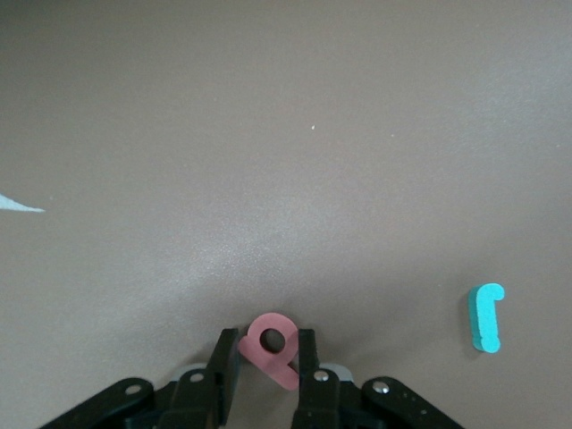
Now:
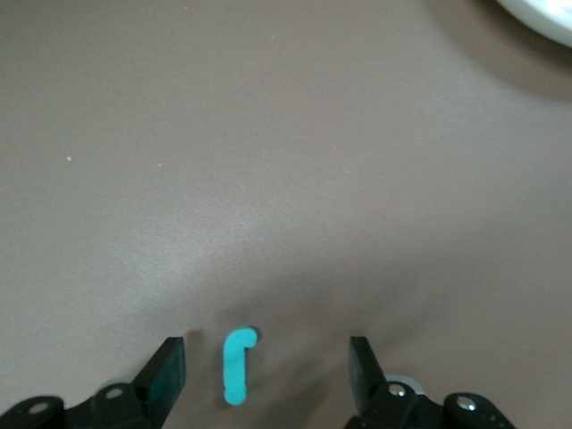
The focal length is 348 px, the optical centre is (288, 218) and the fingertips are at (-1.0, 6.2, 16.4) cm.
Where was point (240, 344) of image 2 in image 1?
[490, 297]
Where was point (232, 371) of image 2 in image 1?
[486, 322]
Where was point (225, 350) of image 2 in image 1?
[477, 303]
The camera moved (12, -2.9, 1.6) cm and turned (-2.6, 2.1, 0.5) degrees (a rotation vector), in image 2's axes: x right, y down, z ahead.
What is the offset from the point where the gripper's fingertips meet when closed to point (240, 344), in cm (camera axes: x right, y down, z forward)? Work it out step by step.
Same point in image 1: (490, 297)
Lens distortion: small
Corrected for the turn = (490, 297) rotated by (2.6, -2.1, -0.5) degrees = (472, 277)
Disparity in x = 472 - 240 = 232 px
Pixels from centre = 472 - 288 = 184 px
Depth = (focal length × move right - pixels from centre × move ahead) / disparity = (348 × 12 - 184 × 1.6) / 232 = (4176 - 294.4) / 232 = 3881.6 / 232 = 16.7 cm
Right of the camera = (x - centre x) × depth / focal length = (240 - 288) × 16.7 / 348 = -2.3 cm
Down from the camera = (y - centre y) × depth / focal length = (344 - 218) × 16.7 / 348 = 6.0 cm
Offset = (right, down, depth) - fingertips = (-2.3, 6.0, 16.7) - (-1.0, 6.2, 16.4) = (-1.3, -0.2, 0.3) cm
Between the fingers? yes
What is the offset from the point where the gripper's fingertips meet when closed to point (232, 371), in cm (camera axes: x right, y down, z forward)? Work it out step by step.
Same point in image 1: (486, 322)
Lens distortion: small
Corrected for the turn = (486, 322) rotated by (2.6, -2.1, -0.5) degrees = (468, 302)
Disparity in x = 468 - 232 = 236 px
Pixels from centre = 468 - 288 = 180 px
Depth = (focal length × move right - pixels from centre × move ahead) / disparity = (348 × 12 - 180 × 1.6) / 236 = (4176 - 288) / 236 = 3888 / 236 = 16.5 cm
Right of the camera = (x - centre x) × depth / focal length = (232 - 288) × 16.5 / 348 = -2.7 cm
Down from the camera = (y - centre y) × depth / focal length = (371 - 218) × 16.5 / 348 = 7.3 cm
Offset = (right, down, depth) - fingertips = (-2.7, 7.3, 16.5) - (-1.0, 6.2, 16.4) = (-1.7, 1.1, 0.1) cm
Between the fingers? maybe
